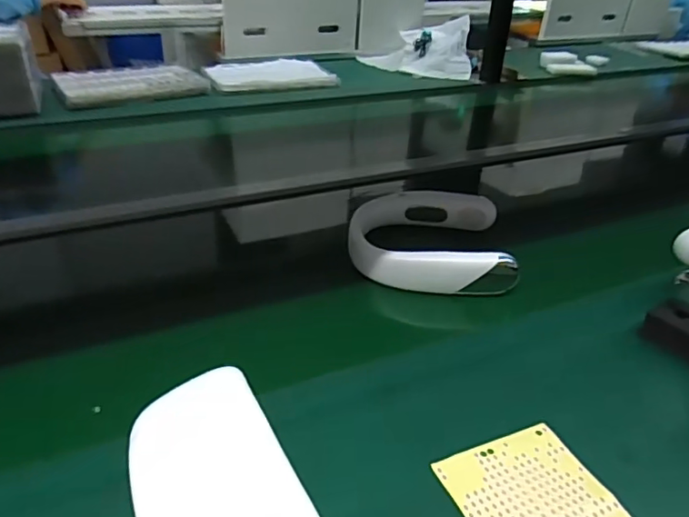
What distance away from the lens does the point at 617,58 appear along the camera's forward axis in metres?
1.752

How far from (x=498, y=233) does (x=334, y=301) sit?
154.0cm

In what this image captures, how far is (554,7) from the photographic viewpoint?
1986 mm

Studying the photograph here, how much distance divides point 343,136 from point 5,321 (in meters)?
1.526

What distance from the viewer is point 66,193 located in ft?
4.833

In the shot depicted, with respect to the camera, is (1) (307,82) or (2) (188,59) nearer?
(1) (307,82)

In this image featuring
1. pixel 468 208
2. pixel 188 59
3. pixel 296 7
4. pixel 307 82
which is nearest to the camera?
pixel 468 208

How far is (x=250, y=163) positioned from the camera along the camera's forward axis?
1771 millimetres

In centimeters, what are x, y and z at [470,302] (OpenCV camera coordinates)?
(15.9, 5.5, 68.5)

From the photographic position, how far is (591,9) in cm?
203.9

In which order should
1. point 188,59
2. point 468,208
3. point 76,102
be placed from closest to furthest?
point 468,208, point 76,102, point 188,59

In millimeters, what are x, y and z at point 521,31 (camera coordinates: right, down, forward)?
(689, -886, 2134)

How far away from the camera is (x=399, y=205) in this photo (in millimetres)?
775

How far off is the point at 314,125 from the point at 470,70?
0.518 meters

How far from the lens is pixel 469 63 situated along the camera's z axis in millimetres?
1597

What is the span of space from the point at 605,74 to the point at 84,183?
158.7 centimetres

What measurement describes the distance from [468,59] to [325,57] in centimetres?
42.9

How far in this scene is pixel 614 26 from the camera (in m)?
2.122

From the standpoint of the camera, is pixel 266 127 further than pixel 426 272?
Yes

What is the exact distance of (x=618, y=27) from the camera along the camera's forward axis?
213.4cm

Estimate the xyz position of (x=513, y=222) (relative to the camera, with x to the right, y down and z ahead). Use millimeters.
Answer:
(634, -137, 2049)

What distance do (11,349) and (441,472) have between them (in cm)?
221.3

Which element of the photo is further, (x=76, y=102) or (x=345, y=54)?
(x=345, y=54)
